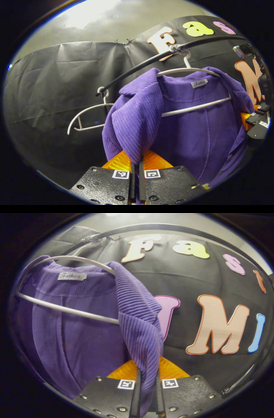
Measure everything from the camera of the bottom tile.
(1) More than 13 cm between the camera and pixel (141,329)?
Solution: Nope.
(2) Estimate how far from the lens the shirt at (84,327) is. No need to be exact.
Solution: 13 cm.
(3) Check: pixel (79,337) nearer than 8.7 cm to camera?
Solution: Nope.
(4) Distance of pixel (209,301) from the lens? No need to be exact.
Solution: 28 cm.
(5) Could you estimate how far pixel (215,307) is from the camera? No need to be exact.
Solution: 27 cm.
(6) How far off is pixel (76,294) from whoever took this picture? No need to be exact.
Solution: 12 cm.
